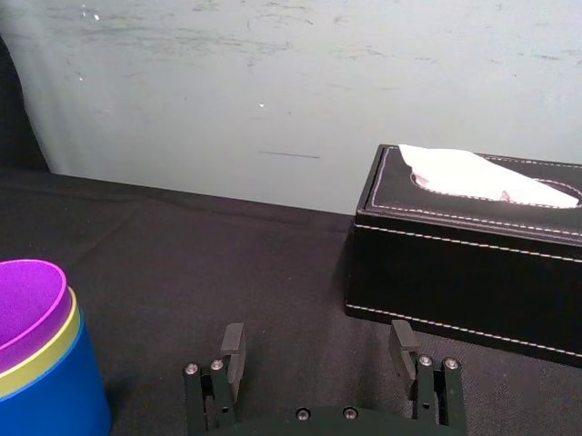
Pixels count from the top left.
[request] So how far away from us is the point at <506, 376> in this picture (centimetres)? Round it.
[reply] 23 centimetres, roughly.
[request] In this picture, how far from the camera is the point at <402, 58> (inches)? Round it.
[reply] It's 21 inches away.
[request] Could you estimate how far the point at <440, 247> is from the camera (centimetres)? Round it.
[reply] The point at <440, 247> sits about 22 centimetres away.
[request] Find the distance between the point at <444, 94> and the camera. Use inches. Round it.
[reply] It's roughly 21 inches from the lens.
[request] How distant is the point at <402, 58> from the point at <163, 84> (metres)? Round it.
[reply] My estimate is 0.44 metres.
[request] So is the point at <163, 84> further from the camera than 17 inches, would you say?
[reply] yep
